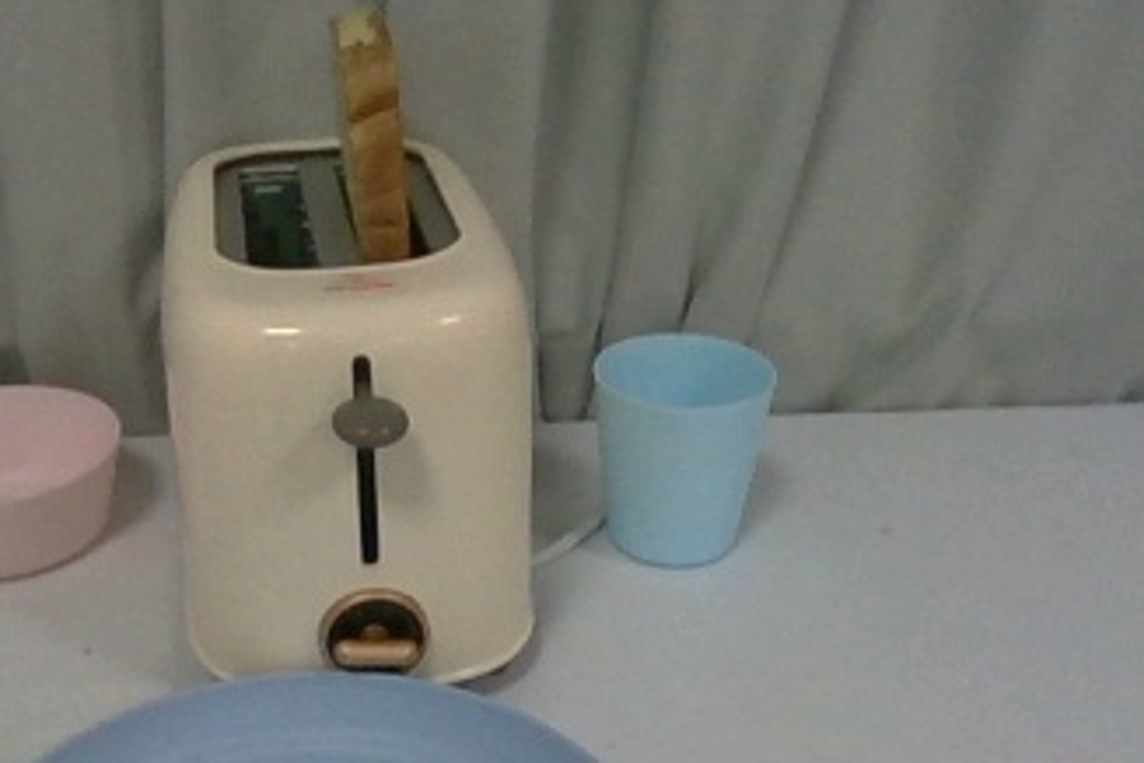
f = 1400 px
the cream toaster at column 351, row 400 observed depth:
46 centimetres.
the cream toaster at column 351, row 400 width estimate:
13 centimetres.
